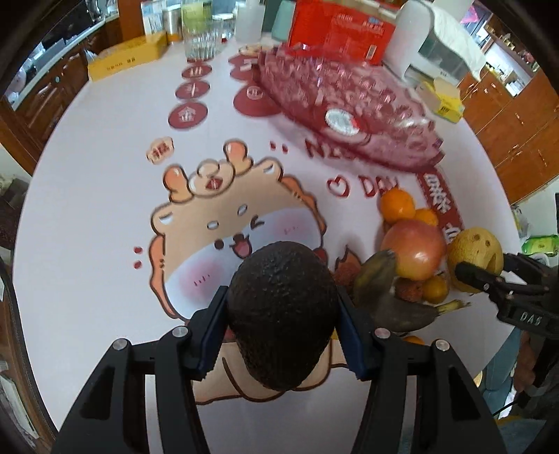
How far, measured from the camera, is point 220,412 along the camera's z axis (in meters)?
0.141

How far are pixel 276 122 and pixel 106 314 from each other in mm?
298

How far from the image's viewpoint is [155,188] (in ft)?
0.647

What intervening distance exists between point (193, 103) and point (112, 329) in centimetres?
29.7

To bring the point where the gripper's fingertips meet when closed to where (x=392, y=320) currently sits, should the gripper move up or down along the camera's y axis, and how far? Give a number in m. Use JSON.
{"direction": "down", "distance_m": 0.040}

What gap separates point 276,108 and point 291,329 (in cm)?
28.6

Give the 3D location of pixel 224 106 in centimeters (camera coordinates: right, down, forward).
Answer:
(-7.4, -18.0, 25.0)

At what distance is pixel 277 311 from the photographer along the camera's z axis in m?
0.082

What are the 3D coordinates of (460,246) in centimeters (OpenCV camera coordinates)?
(17.1, 0.9, 14.8)

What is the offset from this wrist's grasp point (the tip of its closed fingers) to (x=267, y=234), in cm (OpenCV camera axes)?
(-1.0, -3.7, 7.2)

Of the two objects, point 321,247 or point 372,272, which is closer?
point 372,272

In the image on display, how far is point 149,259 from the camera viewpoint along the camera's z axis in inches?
6.87

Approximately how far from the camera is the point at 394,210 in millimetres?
208

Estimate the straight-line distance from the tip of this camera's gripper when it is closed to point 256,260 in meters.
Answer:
0.045

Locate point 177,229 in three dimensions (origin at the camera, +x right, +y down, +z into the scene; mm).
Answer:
(-95, -7, 189)

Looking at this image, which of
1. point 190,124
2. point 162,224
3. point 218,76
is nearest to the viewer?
point 162,224

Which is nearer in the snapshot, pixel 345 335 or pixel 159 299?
pixel 345 335

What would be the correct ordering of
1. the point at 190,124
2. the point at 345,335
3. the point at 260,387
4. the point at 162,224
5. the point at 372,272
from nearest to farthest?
the point at 345,335
the point at 372,272
the point at 260,387
the point at 162,224
the point at 190,124

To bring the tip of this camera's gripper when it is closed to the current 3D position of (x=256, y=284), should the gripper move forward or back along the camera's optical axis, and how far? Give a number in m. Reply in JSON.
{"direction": "back", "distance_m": 0.044}

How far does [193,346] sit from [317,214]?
7.03 inches

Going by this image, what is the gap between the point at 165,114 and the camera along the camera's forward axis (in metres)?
0.232

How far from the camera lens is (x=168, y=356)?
0.191 ft

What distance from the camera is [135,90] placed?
243 millimetres

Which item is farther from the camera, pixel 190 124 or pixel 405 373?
pixel 190 124

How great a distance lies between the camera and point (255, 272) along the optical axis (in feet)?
0.293

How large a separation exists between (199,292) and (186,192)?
0.331 feet

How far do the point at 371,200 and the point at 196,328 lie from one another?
0.232 m
